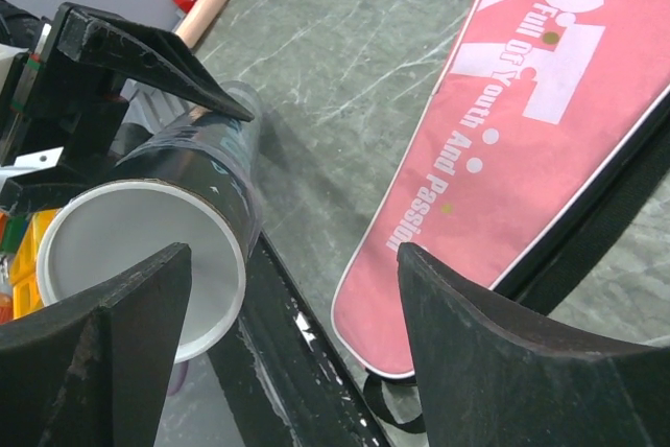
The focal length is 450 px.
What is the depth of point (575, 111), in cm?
31.0
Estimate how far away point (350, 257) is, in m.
0.408
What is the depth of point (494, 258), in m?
0.317
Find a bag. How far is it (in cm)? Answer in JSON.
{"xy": [591, 73], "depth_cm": 31.3}
